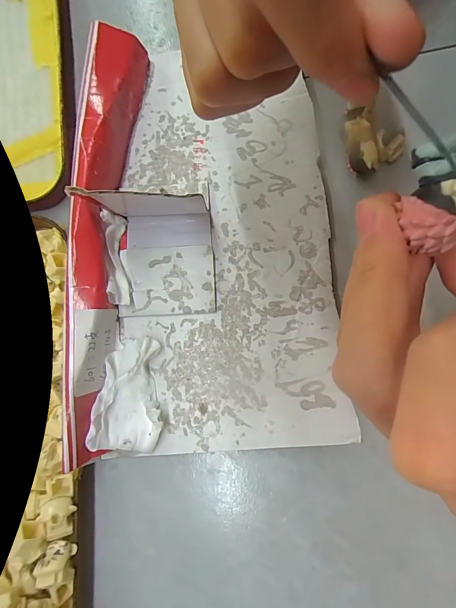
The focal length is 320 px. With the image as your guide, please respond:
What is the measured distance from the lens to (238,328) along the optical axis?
17.2 cm

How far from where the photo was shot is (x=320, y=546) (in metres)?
0.151

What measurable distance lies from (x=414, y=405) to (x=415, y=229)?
1.79 inches

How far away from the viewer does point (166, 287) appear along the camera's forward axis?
173 mm

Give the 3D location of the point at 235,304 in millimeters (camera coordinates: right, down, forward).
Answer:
(4, 0, 175)

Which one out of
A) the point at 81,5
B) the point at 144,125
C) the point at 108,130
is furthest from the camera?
the point at 81,5

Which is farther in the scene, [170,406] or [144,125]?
[144,125]

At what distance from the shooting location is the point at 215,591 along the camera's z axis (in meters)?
0.151

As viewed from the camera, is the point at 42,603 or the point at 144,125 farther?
the point at 144,125

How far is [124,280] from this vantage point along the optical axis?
0.170 meters

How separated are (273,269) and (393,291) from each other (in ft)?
0.319

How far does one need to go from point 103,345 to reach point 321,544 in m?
0.140

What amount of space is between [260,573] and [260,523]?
0.84 inches

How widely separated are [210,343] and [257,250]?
5.7cm

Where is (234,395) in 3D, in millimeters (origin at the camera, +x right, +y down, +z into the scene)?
(3, 47, 165)

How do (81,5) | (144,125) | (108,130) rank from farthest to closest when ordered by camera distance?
(81,5), (144,125), (108,130)

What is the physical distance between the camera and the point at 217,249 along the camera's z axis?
18.1 centimetres

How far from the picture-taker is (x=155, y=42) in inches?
8.37

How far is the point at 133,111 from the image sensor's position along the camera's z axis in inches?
7.68

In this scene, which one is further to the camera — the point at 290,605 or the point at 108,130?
the point at 108,130

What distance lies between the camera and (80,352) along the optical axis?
0.149m

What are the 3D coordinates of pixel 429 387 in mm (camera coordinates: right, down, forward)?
(41, 17, 65)

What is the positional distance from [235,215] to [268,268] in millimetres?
37
